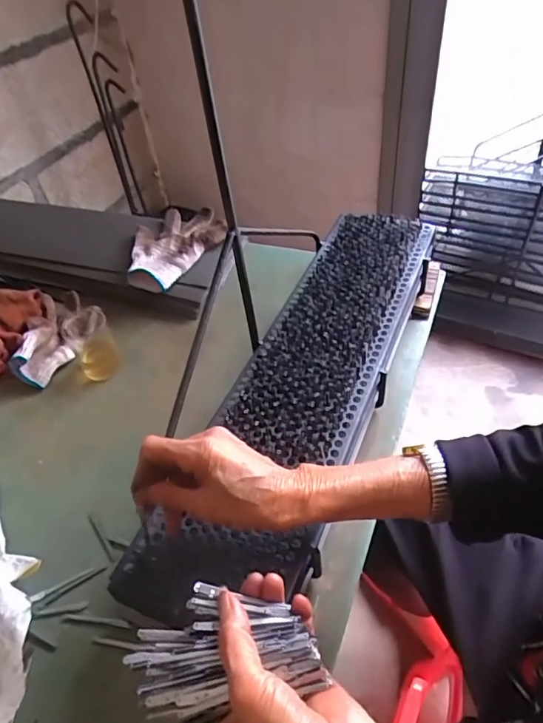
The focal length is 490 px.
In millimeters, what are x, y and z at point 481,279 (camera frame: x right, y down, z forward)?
(682, -266, 1594)

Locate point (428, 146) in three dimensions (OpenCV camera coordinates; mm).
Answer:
(454, -621, 1416)

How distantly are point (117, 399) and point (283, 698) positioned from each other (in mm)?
460

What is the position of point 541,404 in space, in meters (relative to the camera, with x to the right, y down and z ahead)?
(0.746, 0.120, 1.357)

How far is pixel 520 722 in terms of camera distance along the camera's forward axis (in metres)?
0.391

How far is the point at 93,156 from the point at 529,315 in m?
1.423

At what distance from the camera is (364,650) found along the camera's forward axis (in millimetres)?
954

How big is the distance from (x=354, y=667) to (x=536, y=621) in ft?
1.975

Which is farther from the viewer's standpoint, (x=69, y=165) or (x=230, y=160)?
(x=230, y=160)

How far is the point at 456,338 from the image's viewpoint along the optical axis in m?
1.500

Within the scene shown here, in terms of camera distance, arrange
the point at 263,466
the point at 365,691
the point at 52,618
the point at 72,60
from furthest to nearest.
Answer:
the point at 72,60, the point at 365,691, the point at 52,618, the point at 263,466

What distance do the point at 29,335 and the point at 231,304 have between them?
11.80 inches

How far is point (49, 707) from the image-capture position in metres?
0.409

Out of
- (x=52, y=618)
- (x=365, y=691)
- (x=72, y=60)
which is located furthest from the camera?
(x=72, y=60)

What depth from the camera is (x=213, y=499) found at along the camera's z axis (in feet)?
1.188

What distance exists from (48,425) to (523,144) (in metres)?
1.390

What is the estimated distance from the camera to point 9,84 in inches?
45.28

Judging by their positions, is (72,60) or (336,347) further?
(72,60)

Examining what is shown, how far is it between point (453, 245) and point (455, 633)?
1.350 metres

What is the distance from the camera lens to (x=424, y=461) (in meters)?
0.387

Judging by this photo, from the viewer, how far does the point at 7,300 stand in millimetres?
728

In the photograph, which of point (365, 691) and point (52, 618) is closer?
point (52, 618)

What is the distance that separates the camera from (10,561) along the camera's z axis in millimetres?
486
